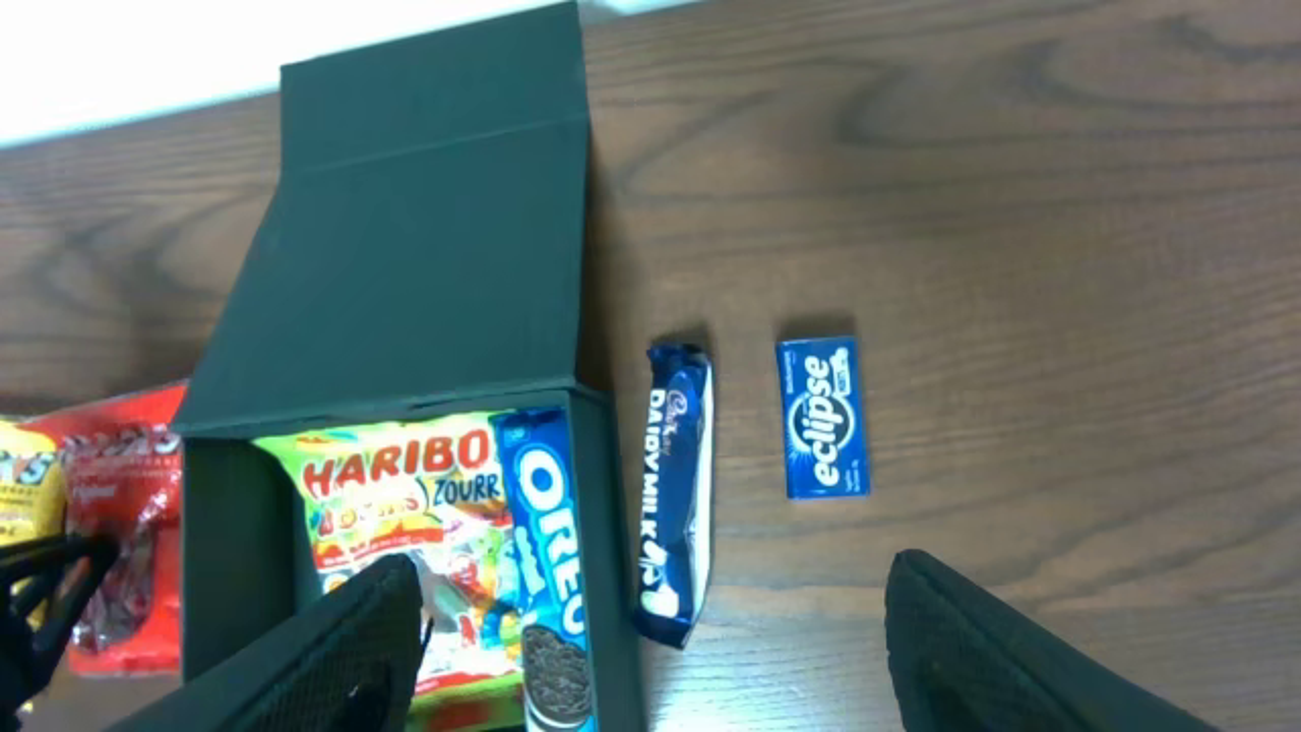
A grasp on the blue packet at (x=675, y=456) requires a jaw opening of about 4 centimeters.
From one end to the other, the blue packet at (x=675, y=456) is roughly 15 centimeters.
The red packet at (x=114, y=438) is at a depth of 37 centimeters.
